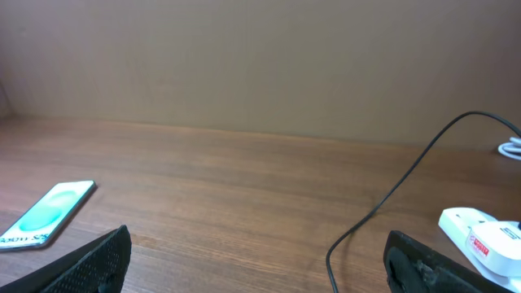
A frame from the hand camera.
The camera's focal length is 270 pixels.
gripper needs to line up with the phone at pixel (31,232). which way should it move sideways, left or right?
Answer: Left.
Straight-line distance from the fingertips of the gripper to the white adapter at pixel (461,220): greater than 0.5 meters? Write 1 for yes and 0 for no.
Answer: 0
